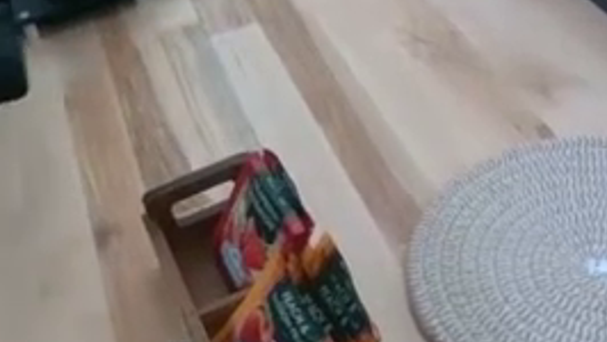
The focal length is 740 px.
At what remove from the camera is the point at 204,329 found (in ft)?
1.219

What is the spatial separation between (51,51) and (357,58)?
0.894 feet

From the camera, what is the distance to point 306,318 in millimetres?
351

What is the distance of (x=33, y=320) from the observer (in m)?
0.446

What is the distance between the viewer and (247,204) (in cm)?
42.1

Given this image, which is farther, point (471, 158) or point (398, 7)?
point (398, 7)

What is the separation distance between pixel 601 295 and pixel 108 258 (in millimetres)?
289

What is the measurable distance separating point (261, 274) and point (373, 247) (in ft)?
0.329

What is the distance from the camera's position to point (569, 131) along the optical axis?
514mm

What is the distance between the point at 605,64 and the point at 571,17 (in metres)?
0.058

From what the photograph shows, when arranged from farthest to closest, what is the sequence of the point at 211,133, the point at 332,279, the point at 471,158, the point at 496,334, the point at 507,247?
the point at 211,133, the point at 471,158, the point at 507,247, the point at 496,334, the point at 332,279

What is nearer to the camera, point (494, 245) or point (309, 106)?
point (494, 245)

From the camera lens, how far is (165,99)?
58.4cm

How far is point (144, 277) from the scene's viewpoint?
18.18 inches

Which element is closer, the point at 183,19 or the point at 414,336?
the point at 414,336

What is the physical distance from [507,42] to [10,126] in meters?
0.387

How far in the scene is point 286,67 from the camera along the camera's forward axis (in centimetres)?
59.3

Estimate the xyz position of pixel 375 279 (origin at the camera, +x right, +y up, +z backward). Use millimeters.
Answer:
(40, -64, -444)

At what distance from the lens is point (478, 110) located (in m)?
0.535

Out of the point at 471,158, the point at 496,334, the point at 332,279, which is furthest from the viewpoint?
the point at 471,158

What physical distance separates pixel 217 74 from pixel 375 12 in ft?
0.447

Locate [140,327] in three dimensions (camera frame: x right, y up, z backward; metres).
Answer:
(-0.098, -0.094, -0.435)

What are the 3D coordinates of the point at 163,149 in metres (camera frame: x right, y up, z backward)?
(-0.104, 0.016, -0.544)
